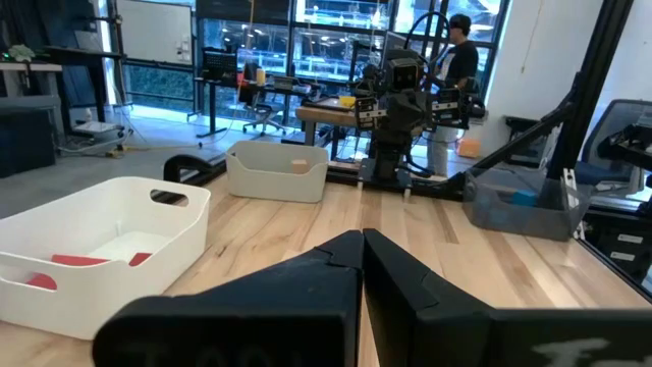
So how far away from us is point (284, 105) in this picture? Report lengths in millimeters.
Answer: Around 3760mm.
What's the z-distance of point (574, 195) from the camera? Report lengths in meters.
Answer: Looks like 0.618m.
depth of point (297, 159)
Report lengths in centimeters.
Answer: Its depth is about 76.8cm.
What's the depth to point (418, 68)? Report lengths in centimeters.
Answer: It's about 57.0cm away.
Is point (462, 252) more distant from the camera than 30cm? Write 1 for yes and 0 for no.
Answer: 1
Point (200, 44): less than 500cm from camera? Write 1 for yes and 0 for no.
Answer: 1
